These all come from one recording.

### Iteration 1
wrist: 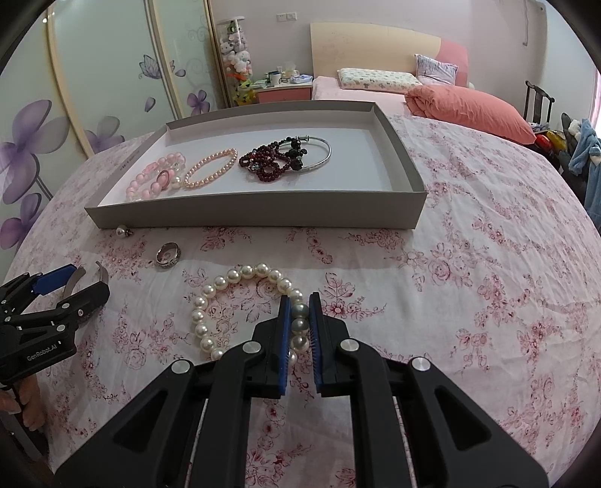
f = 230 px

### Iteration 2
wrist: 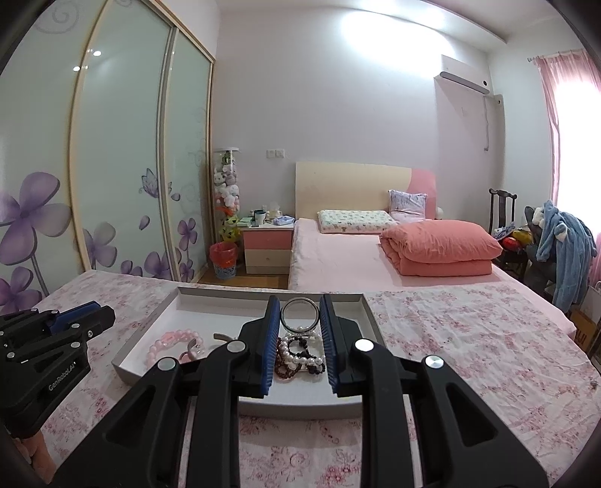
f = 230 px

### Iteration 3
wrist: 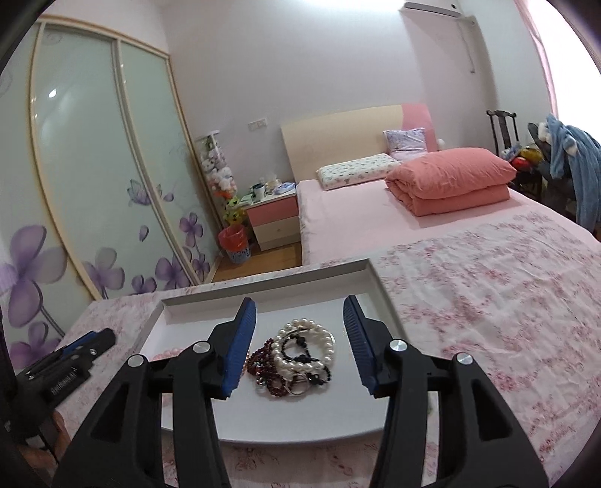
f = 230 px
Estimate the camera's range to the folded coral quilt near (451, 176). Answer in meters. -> Around 0.907 m.
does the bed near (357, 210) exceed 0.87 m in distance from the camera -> Yes
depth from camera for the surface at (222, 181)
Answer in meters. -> The surface at (222, 181) sits about 1.956 m away.
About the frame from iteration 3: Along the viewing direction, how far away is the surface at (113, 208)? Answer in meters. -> Looks like 0.961 m.
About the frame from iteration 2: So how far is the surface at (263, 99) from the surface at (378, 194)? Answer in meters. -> Close to 1.499 m.
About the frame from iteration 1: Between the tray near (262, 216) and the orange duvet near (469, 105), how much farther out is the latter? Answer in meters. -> That's about 0.571 m.
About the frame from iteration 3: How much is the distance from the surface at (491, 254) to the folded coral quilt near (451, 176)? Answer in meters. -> The distance is about 0.855 m.
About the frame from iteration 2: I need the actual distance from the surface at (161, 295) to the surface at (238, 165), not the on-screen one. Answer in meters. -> I get 2.016 m.
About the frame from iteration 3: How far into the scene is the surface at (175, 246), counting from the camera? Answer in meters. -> Somewhere near 1.500 m.
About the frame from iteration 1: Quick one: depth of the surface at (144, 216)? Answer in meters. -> I'd say 0.168 m.
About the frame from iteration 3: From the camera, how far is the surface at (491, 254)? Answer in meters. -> 0.256 m from the camera.
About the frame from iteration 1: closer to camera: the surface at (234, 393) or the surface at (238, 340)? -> The surface at (234, 393) is in front.
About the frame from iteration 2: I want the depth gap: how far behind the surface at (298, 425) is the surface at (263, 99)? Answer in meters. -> That's about 1.798 m.
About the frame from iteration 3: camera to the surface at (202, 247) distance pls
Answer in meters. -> 1.890 m, roughly.
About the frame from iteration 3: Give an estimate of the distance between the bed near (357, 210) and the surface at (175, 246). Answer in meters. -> Straight line: 1.255 m.
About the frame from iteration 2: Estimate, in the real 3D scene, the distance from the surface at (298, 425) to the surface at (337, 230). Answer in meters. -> Around 1.702 m.
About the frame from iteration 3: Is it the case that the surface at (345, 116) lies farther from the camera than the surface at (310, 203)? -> Yes
